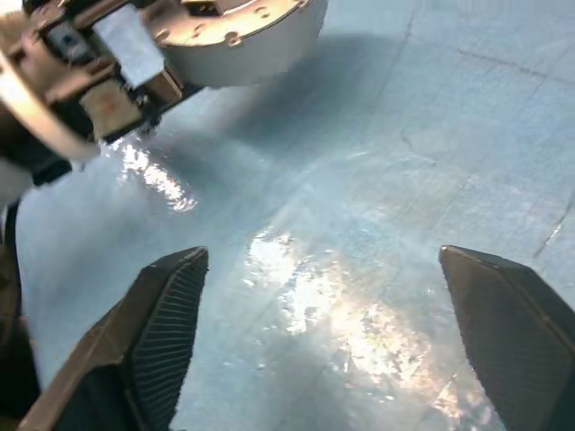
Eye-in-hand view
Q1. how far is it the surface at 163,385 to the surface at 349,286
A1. 0.090 m

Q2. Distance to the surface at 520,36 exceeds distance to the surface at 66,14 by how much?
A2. 0.034 m

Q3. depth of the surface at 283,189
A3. 0.184 m

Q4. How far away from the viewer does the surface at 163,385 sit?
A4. 0.069 m

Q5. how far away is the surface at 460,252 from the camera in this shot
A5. 0.093 m

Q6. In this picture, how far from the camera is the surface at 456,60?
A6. 0.183 m

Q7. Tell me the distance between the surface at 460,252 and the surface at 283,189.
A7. 0.105 m

